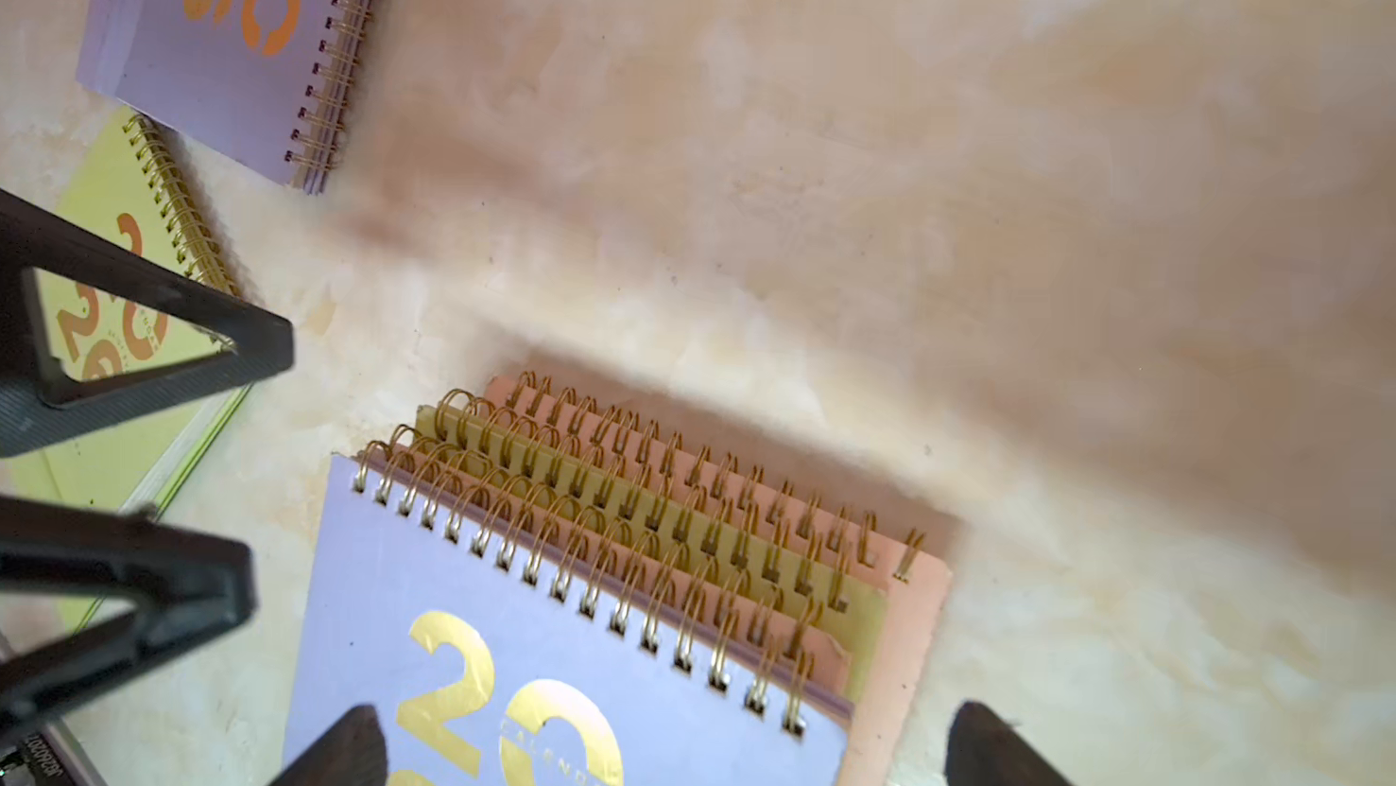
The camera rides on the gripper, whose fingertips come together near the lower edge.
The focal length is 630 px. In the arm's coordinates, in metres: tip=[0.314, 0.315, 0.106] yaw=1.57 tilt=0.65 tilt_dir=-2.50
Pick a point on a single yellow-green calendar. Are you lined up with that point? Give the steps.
Single yellow-green calendar: pixel (101, 208)
Going straight down, the gripper lands at: (757, 640)
Error right in the picture ≈ -0.340 m
Error up in the picture ≈ 0.139 m
Picture right, in the arm's axes = (cos(yaw), sin(yaw)) = (cos(1.57), sin(1.57)) = (0.001, 1.000)
Picture up, in the arm's axes = (-sin(yaw), cos(yaw)) = (-1.000, 0.001)
Move = error right · picture right + error up · picture up = -0.340 · (0.001, 1.000) + 0.139 · (-1.000, 0.001) = (-0.139, -0.340) m
New position = tip + move = (0.314, 0.315) + (-0.139, -0.340) = (0.175, -0.025) m
Distance to move = √((-0.139)² + (-0.340)²) = 0.367 m
Lined up (within 0.02 m)? 0.367 ≥ 0.02, so no
